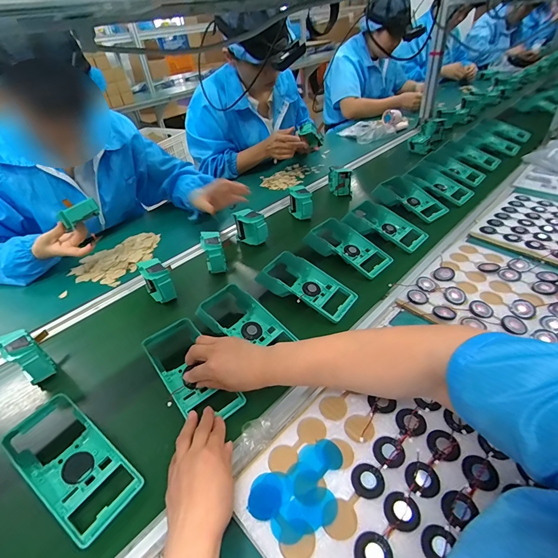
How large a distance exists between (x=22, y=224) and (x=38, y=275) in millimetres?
156

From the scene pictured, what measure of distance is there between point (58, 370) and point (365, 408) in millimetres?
502

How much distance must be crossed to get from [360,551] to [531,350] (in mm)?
239

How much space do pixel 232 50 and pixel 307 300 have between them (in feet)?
2.598

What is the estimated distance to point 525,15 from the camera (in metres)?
1.871

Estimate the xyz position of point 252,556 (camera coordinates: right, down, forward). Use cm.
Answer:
(-2.6, 27.4, 31.9)

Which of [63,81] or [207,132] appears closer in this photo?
[63,81]

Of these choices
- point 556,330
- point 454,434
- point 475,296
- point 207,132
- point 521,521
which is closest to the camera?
point 521,521

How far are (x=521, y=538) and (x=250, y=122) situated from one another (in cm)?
117.8

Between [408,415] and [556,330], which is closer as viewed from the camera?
[408,415]

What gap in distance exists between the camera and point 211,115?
1.073 metres

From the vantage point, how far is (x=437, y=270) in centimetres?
62.2

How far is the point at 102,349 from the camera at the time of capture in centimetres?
60.1

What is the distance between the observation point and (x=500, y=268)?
61.4 cm

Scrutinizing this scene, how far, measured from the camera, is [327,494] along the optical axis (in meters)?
0.336

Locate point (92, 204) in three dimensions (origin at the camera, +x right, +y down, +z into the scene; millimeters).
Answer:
(-393, -158, 683)

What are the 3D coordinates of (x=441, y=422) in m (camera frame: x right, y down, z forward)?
(0.194, 0.172, 0.386)

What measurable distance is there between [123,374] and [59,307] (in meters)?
0.250

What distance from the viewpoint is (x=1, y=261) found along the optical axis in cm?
71.4

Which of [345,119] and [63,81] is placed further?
[345,119]

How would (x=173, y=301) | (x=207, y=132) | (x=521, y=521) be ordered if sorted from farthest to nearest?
(x=207, y=132) > (x=173, y=301) > (x=521, y=521)

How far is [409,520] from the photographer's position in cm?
31.7

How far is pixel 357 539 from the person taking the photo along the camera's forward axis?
307mm
